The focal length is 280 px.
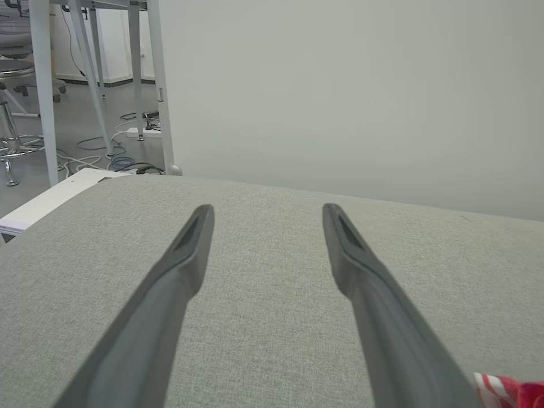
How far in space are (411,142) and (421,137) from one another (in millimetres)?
22

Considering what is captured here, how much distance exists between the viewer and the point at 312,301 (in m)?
0.277

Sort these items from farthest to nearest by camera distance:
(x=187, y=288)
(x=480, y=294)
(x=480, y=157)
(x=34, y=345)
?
(x=480, y=157) > (x=480, y=294) > (x=34, y=345) > (x=187, y=288)

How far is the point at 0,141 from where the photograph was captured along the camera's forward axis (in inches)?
47.64

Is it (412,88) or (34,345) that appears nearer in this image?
(34,345)

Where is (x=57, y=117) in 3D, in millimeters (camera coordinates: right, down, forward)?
(-1584, -640, 1900)

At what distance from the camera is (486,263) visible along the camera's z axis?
34.6cm

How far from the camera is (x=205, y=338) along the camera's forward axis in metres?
0.236

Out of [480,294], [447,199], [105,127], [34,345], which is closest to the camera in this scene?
[34,345]

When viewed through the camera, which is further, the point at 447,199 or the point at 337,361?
the point at 447,199

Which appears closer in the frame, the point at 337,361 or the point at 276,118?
the point at 337,361

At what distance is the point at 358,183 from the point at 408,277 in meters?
0.428

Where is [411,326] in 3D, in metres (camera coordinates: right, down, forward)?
(0.031, 0.027, 0.063)

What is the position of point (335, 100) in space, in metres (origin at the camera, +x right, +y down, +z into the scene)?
(0.142, -0.232, 0.610)

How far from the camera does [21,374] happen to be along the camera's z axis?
0.196m

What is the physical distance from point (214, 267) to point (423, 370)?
267 mm

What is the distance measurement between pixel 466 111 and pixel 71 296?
73.9 cm

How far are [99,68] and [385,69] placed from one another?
2689 millimetres

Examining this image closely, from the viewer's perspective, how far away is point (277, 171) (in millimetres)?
735

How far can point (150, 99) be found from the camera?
2.177 meters

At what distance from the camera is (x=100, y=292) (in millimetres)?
265

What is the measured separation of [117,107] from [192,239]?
8.806ft

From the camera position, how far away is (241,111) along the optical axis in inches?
26.12
